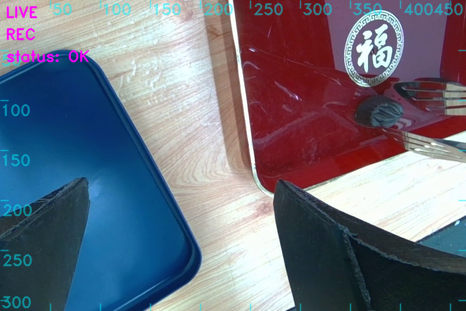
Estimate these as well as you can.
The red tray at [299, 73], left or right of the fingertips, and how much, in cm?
right 8.3 centimetres
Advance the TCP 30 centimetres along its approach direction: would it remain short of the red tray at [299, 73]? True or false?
false
